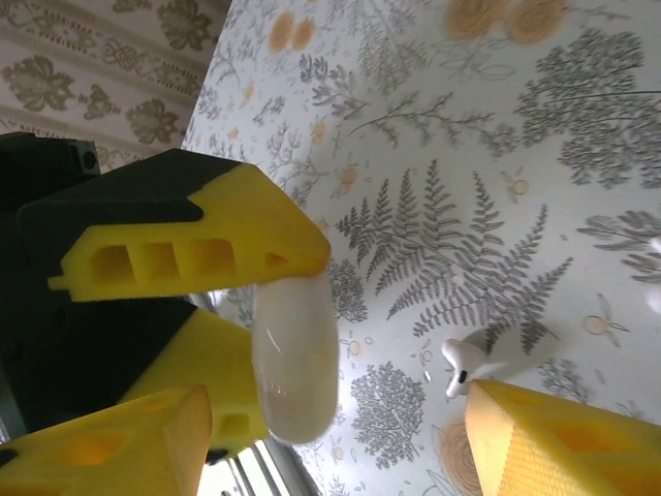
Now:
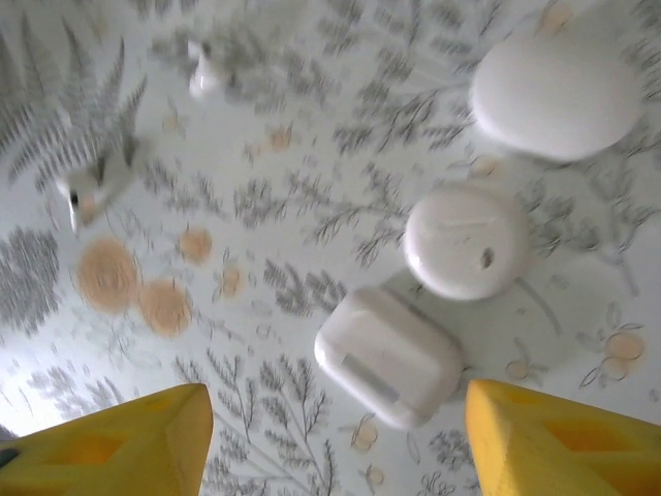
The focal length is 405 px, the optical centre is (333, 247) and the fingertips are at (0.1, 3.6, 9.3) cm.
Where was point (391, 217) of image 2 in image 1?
out of view
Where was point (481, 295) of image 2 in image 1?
out of view
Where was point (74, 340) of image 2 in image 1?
out of view
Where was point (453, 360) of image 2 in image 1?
out of view
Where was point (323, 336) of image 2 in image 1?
out of view
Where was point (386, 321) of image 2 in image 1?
out of view
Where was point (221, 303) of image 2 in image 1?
out of view
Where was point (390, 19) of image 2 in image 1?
out of view
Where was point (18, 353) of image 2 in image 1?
[366, 475]
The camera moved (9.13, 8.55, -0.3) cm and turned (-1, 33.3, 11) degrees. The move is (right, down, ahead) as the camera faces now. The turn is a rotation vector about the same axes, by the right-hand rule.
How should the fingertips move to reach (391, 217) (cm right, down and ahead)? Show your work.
Same point in image 1: out of view, so can't triangulate
Depth by eye: about 18.6 cm
Right of the camera = (x - centre x) * depth / focal length = (391 - 333) * 18.6 / 405 = 2.7 cm
Down from the camera = (y - centre y) * depth / focal length = (217 - 247) * 18.6 / 405 = -1.4 cm
From the fingertips = (right, down, depth) - fingertips = (2.7, -1.4, 18.6) - (0.1, 3.6, 9.3) = (2.6, -5.0, 9.3) cm
Between the fingers? no
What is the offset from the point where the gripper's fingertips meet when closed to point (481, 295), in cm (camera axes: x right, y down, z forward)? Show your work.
Same point in image 1: out of view, so can't triangulate
Depth by eye: about 16.0 cm
Right of the camera = (x - centre x) * depth / focal length = (481 - 333) * 16.0 / 405 = 5.8 cm
Down from the camera = (y - centre y) * depth / focal length = (295 - 247) * 16.0 / 405 = 1.9 cm
From the fingertips = (right, down, depth) - fingertips = (5.8, 1.9, 16.0) - (0.1, 3.6, 9.3) = (5.7, -1.7, 6.7) cm
Between the fingers? no
